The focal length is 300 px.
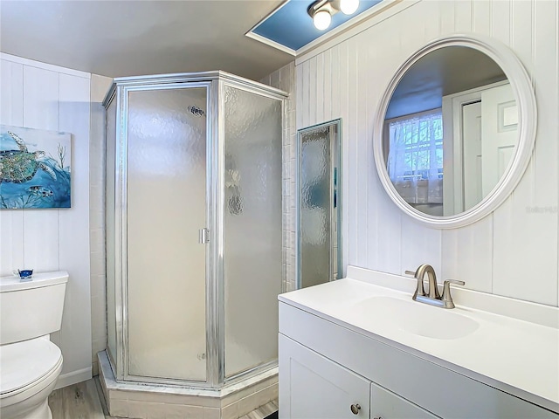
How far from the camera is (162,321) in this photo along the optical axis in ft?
6.34

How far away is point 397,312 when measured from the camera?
1273 millimetres

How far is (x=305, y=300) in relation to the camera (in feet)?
4.10

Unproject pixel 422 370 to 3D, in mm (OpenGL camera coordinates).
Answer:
(396, -447, -830)

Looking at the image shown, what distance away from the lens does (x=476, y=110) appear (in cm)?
117

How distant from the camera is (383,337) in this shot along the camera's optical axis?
0.92 metres

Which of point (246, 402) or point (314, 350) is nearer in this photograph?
point (314, 350)

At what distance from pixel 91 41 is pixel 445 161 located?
2.05m

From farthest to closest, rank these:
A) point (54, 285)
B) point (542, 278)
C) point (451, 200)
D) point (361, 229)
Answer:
point (54, 285)
point (361, 229)
point (451, 200)
point (542, 278)

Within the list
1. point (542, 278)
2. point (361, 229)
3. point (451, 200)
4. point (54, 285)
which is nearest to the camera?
point (542, 278)

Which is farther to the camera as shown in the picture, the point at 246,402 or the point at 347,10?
the point at 246,402

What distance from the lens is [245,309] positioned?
1.93m

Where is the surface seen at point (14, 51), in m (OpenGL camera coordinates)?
(-1.68, 1.00, -1.89)

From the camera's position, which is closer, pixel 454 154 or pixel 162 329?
pixel 454 154

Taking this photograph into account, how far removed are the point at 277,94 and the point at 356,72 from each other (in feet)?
2.06

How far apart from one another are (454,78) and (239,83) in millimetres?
1183

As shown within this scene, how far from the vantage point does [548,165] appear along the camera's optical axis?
99 cm

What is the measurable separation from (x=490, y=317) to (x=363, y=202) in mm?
729

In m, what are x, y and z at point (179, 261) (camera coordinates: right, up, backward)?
(-0.63, -0.33, -1.90)

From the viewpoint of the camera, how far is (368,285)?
1521mm

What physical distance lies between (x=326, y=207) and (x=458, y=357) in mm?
1093

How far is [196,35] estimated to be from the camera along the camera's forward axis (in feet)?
5.65

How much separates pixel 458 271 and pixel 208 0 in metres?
1.65
